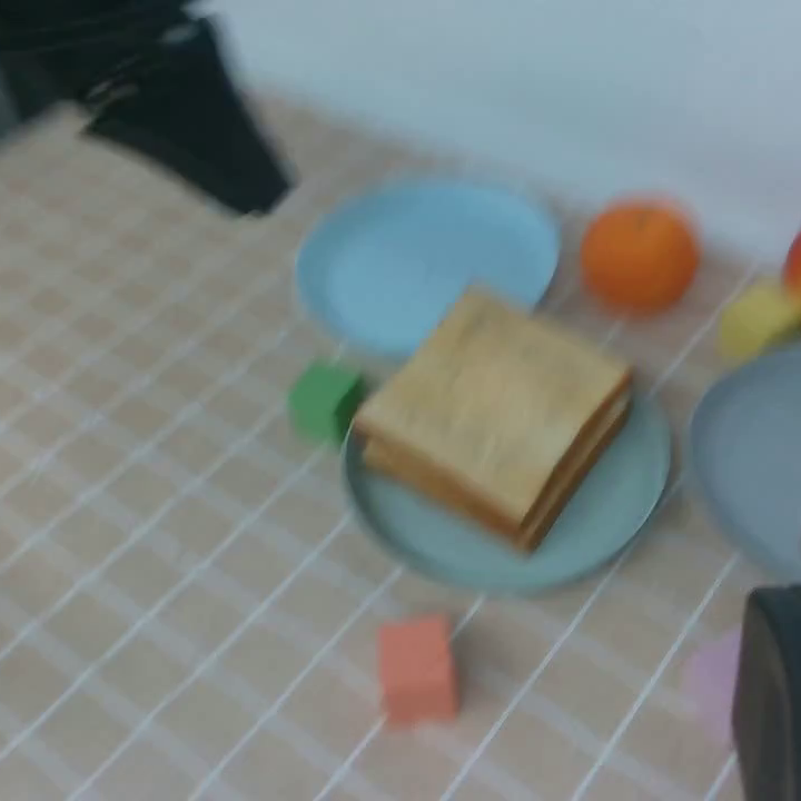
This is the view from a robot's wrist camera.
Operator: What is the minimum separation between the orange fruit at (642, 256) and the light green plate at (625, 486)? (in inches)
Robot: about 3.2 in
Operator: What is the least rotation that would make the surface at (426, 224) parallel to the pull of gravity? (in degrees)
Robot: about 86 deg
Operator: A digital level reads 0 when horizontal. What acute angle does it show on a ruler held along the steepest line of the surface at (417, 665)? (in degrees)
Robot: about 1 deg
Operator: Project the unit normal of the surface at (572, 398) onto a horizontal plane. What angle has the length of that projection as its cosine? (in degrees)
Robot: about 77 deg
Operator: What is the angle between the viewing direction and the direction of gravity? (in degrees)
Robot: about 44 deg
